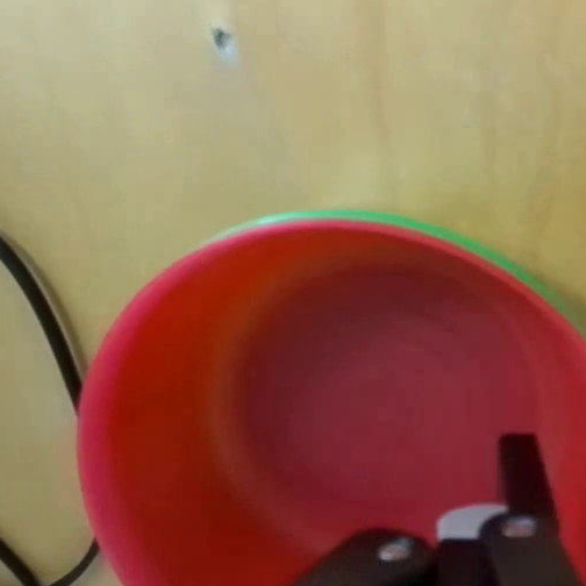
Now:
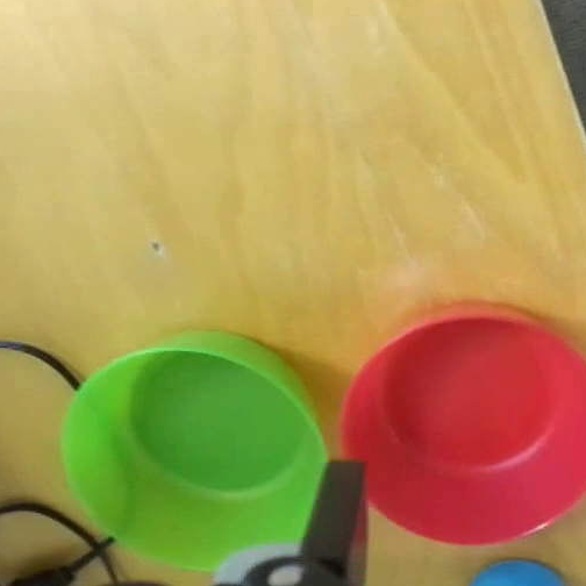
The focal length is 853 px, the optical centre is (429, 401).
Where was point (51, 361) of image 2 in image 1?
[0, 246]
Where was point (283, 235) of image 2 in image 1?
[472, 40]
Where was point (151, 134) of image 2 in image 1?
out of view
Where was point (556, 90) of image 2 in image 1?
out of view
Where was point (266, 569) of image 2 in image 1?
on the gripper
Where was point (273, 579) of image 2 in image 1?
on the gripper
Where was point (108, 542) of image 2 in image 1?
out of view
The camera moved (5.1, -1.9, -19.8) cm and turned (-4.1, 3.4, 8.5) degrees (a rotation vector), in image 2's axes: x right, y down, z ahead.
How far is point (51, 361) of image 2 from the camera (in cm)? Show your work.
Same point in image 1: (0, 246)
Lens distortion: small
With the camera's turn undone = (0, 246) rotated by (4.1, -3.4, -8.5) degrees = (-96, 248)
Parallax in x = -96 - 51 = -147 px
Pixels from centre = -96 - 429 = -525 px
Depth = (focal length × move right - pixels from centre × move ahead) / parallax = (853 × 5.1 - (-525) × (-19.8)) / (-147) = (4350.3 - 10395) / (-147) = -6044.7 / (-147) = 41.1 cm
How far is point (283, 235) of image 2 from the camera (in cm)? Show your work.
Same point in image 1: (472, 40)
Lens distortion: small
With the camera's turn undone = (472, 40) rotated by (4.1, -3.4, -8.5) degrees = (362, -33)
Parallax in y = -33 - 235 = -268 px
Pixels from centre = -33 - 401 = -434 px
Depth = (focal length × move down - pixels from centre × move ahead) / parallax = (853 × (-1.9) - (-434) × (-19.8)) / (-268) = (-1620.7 - 8593.2) / (-268) = -10213.9 / (-268) = 38.1 cm
